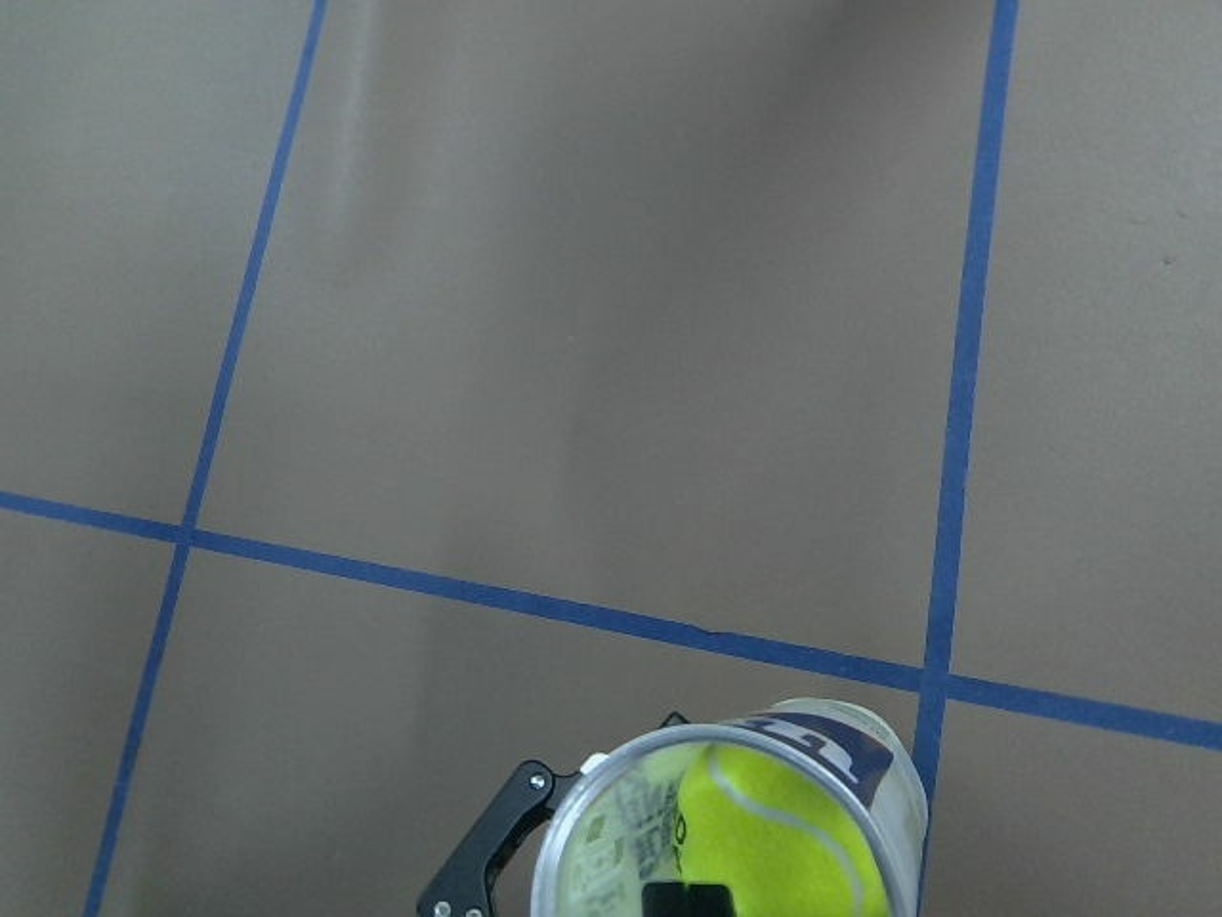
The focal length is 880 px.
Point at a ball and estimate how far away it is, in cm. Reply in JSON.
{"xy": [760, 831], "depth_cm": 21.1}
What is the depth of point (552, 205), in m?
0.47
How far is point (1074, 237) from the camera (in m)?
0.38
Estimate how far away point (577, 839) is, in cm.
21.7
